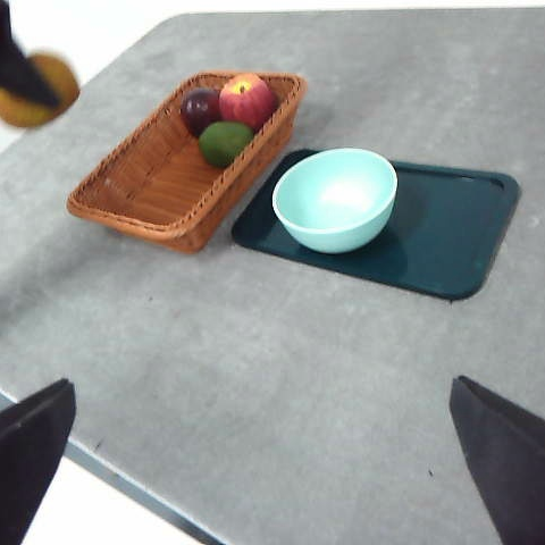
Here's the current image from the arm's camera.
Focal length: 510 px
### Taking the bowl at (x=335, y=198) as the fixed target, in which direction, right or left, must the dark tray at (x=438, y=243) travel within the frame?
left

### Would the gripper's fingertips be past the dark tray at (x=438, y=243) after a 80 centimetres push forward? True or false?
True

### In the direction the gripper is pointing, would moving 60 centimetres leave the fingertips short of the bowl at (x=335, y=198)? True or false?
False

